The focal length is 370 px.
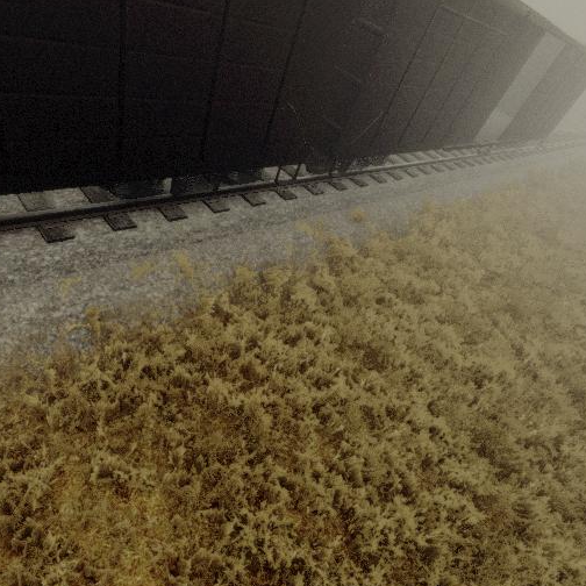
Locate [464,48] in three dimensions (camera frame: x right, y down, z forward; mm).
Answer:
(3979, -5727, 9235)

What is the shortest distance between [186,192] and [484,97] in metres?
9.86

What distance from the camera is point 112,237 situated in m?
6.02

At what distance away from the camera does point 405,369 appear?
20.4 ft

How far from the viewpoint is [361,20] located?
7.23m

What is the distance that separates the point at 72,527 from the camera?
363 cm

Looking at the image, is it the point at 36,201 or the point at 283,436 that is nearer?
the point at 283,436

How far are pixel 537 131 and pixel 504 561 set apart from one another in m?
20.3

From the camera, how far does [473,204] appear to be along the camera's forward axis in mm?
14246

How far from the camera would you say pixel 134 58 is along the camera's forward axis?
170 inches

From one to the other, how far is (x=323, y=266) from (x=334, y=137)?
2844mm

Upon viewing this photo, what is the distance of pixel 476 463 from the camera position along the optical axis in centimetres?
565

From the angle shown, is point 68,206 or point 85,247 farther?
point 68,206

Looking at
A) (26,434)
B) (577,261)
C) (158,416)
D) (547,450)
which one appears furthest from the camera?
(577,261)

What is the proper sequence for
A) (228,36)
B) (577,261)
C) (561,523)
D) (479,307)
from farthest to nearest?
(577,261) → (479,307) → (561,523) → (228,36)

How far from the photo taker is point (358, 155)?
30.1 feet

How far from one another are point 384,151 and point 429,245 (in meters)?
2.78

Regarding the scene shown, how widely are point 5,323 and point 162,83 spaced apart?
3649mm

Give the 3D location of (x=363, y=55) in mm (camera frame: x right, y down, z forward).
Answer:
(1320, -4563, 7426)

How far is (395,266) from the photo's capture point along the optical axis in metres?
9.15

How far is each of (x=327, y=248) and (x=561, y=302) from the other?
6.71 meters

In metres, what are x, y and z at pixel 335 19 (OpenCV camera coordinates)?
(0.63, -4.26, 6.00)

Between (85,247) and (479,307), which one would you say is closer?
(85,247)
